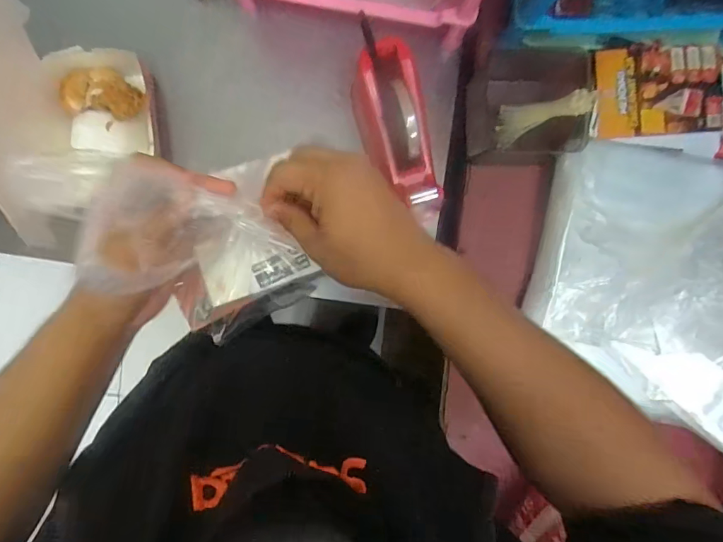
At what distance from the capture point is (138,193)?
0.291 m

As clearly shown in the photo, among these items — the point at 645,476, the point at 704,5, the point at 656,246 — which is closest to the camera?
the point at 645,476

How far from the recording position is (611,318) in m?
0.534

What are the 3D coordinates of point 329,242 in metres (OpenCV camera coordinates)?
(-0.022, -0.019, 0.296)

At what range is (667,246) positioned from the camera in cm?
50.7

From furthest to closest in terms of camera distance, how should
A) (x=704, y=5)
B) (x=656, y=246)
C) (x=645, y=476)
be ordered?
(x=704, y=5)
(x=656, y=246)
(x=645, y=476)

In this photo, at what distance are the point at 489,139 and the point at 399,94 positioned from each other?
130 mm

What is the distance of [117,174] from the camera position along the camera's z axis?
0.959 ft

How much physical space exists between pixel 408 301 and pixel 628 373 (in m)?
0.407

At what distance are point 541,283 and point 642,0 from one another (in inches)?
14.26

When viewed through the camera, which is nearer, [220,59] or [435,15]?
[435,15]

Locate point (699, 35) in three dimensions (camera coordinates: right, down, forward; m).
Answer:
(0.404, -0.282, 0.571)

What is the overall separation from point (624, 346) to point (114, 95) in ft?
2.176

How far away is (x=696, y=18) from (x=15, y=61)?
793 millimetres

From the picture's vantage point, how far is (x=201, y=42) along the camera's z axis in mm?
597

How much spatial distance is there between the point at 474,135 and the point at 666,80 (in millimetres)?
224

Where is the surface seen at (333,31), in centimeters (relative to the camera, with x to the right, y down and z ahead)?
(-3.6, -30.1, 57.0)

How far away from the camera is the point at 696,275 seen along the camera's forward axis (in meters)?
0.481

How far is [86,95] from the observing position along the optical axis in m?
0.531

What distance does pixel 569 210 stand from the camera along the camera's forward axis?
1.766ft

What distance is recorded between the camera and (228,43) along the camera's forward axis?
0.591 m

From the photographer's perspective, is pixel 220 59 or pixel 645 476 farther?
pixel 220 59

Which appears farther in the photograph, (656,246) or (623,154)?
(623,154)
